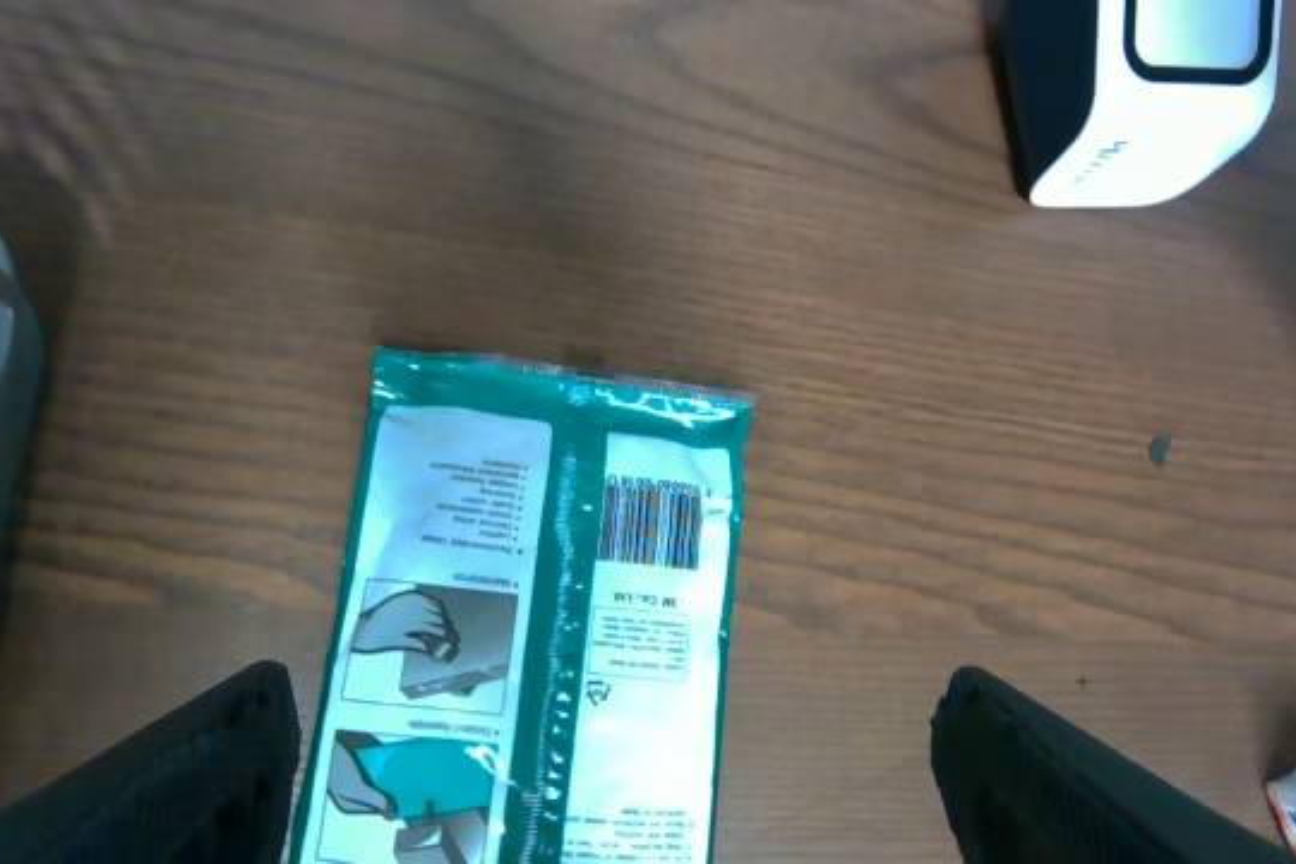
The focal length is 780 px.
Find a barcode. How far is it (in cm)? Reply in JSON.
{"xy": [649, 536], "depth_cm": 27.5}
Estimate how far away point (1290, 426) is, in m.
0.365
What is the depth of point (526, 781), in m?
0.249
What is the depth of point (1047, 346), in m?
0.346
